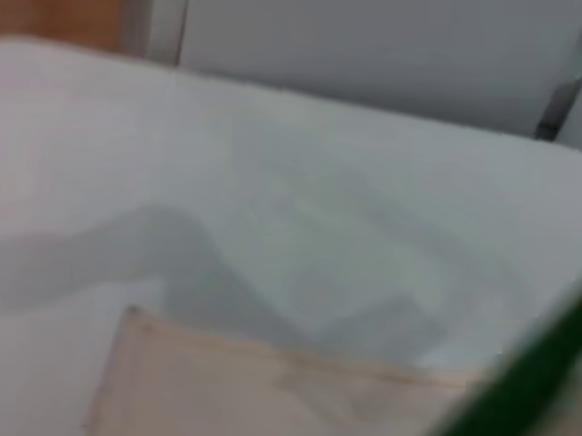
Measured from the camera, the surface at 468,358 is 40.2 centimetres away.
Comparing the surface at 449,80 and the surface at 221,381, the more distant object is the surface at 449,80.
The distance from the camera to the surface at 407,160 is 57.9 centimetres.
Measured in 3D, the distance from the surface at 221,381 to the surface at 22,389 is 9.5 centimetres.
